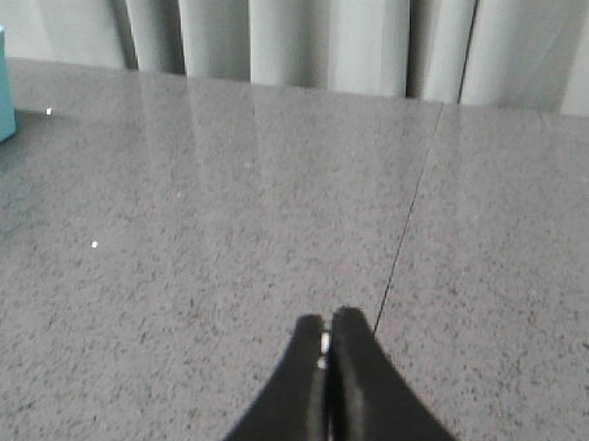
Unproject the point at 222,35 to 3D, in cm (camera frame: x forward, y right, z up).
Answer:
(76.6, -8.6, 22.2)

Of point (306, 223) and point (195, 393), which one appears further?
point (306, 223)

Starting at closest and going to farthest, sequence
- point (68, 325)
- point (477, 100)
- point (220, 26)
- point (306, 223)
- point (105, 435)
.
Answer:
point (105, 435)
point (68, 325)
point (306, 223)
point (477, 100)
point (220, 26)

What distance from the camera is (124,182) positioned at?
0.55 metres

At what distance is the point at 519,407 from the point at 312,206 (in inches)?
9.08

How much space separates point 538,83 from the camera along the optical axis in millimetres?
682

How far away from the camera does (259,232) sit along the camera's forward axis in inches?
19.10

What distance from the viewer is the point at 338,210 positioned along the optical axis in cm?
50.9

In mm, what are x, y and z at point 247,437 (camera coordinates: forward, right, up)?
(77, -5, -25)

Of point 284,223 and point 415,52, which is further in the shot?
point 415,52

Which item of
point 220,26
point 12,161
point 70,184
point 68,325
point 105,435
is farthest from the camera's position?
point 220,26

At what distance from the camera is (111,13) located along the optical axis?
0.78 m

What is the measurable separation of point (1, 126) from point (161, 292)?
0.969 ft

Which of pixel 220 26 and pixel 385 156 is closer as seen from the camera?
pixel 385 156

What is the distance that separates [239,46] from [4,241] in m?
0.40

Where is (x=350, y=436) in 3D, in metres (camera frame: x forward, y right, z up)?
(0.081, 0.007, -0.027)

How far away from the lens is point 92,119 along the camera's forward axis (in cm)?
66.8

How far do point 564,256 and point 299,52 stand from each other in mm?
409

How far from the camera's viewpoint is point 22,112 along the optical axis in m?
0.68

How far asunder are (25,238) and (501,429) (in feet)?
1.16

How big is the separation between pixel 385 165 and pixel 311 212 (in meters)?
0.10

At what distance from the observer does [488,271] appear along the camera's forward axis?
0.44m

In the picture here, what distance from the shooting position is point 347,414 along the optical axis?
0.274 ft
